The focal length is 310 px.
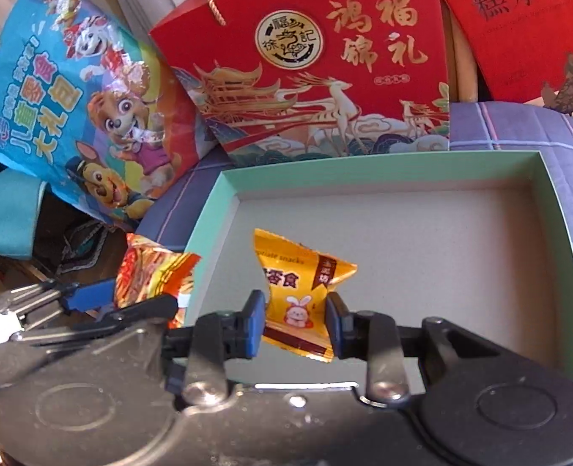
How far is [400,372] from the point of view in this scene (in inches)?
2.45

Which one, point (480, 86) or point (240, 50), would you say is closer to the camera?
point (240, 50)

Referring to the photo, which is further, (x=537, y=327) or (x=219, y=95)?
(x=219, y=95)

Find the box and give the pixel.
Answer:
[443, 160]

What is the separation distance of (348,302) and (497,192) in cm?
20.7

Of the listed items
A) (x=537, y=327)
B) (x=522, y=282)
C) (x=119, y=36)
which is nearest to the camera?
(x=537, y=327)

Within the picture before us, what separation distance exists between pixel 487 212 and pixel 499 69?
0.776 ft

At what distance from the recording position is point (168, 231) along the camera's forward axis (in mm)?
461

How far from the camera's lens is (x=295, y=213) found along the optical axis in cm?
38.0

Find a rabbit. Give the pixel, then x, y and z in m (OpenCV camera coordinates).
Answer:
(298,315), at (0.005, 0.036, 0.136)

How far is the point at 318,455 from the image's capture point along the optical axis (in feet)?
0.136

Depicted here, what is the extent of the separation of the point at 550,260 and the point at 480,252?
0.252 ft

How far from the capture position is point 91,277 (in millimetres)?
784

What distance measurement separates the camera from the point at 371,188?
0.350 m

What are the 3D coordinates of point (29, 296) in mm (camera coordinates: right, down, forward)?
(-183, 46, 165)

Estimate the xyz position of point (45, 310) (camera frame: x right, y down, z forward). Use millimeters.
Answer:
(-169, 55, 168)

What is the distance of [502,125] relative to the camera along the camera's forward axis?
34.4 cm

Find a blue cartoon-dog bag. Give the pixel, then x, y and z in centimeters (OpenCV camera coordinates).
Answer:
(84,113), at (-33.8, -19.5, 41.5)

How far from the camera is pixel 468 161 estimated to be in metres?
0.279

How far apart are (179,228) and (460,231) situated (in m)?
0.376
